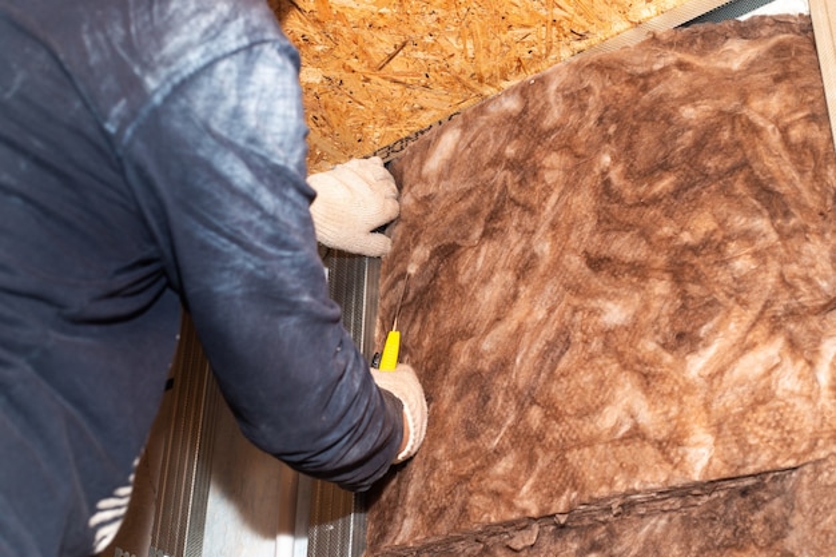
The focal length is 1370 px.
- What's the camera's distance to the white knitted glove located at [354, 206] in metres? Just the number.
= 1.73
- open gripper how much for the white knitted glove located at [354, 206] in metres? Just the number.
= 0.11
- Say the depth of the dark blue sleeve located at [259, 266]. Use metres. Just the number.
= 1.17
